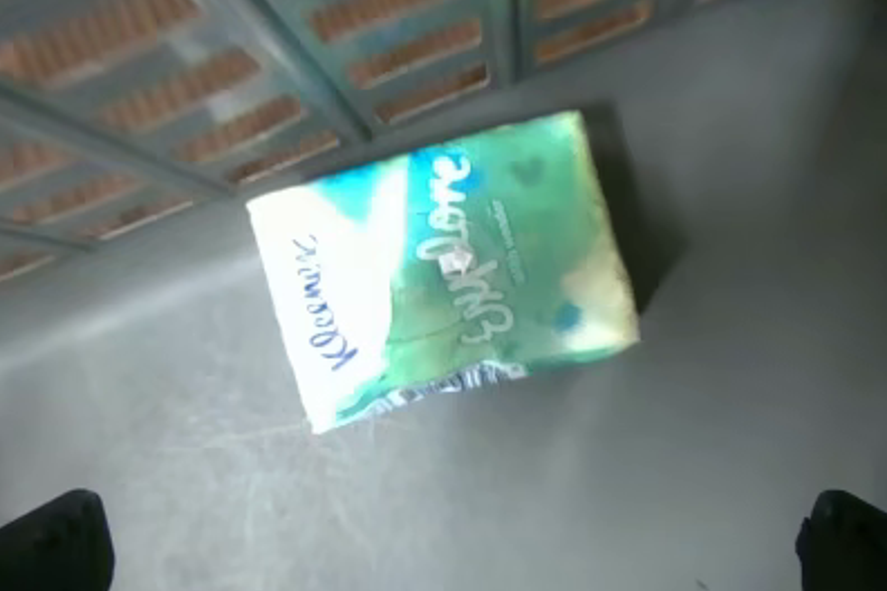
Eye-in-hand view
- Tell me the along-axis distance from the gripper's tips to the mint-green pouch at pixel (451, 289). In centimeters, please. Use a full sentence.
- The approach-axis offset between the TCP and the mint-green pouch at pixel (451, 289) is 6.4 centimeters.
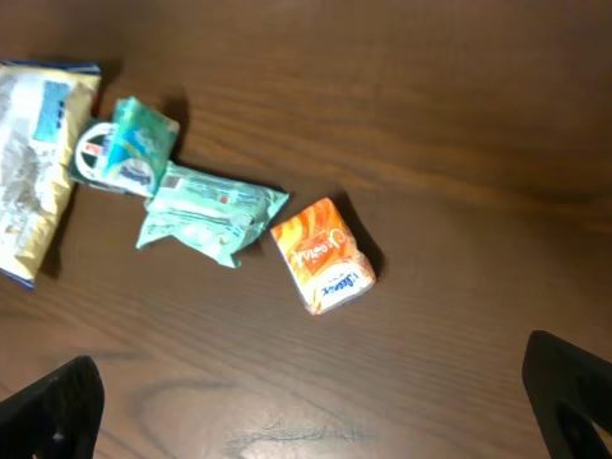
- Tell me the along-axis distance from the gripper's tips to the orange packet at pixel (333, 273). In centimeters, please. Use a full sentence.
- The approach-axis offset between the TCP and the orange packet at pixel (333, 273) is 18.2 centimeters.
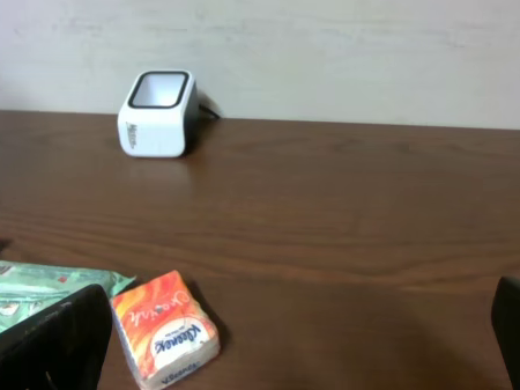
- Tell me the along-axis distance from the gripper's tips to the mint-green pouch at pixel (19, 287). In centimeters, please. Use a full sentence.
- The approach-axis offset between the TCP and the mint-green pouch at pixel (19, 287) is 14.4 centimeters.
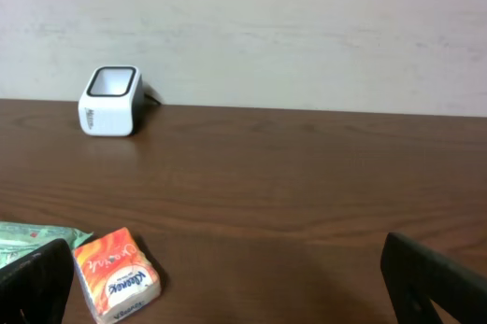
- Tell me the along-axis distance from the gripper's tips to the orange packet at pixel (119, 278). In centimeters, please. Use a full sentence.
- The approach-axis offset between the TCP and the orange packet at pixel (119, 278) is 10.3 centimeters.
